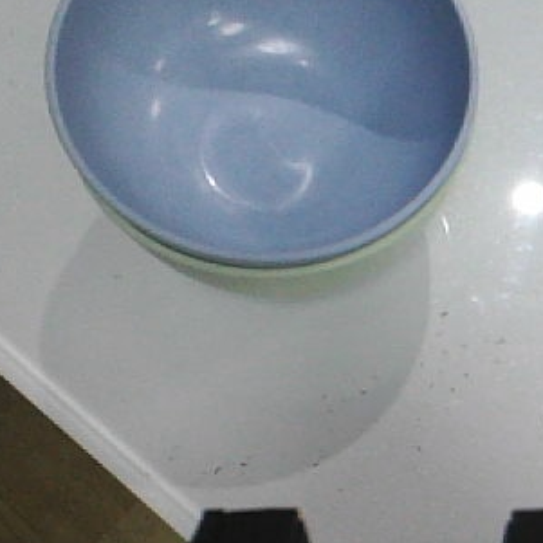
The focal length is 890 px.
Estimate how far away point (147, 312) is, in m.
0.33
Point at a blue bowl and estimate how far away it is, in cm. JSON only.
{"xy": [260, 87], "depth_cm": 34.2}
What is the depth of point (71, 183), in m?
0.35
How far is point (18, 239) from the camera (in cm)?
34.1
